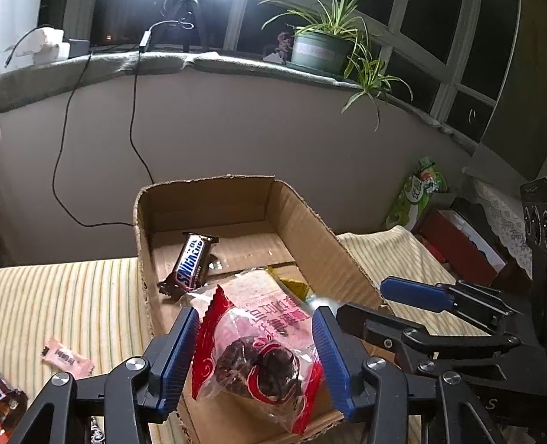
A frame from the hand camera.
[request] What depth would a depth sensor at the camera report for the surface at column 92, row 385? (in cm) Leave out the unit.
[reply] 5.8
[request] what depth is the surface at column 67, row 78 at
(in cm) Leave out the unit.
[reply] 32.5
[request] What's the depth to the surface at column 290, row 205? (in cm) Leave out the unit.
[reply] 31.5
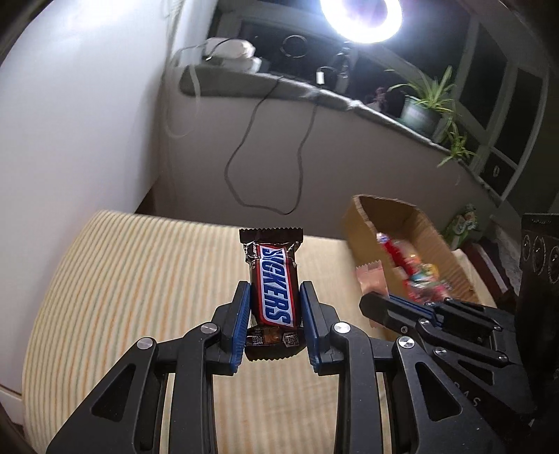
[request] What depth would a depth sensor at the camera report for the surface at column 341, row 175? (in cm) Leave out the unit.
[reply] 59.5
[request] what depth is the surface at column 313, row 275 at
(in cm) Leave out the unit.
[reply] 26.4
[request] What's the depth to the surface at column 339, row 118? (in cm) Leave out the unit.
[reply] 48.0
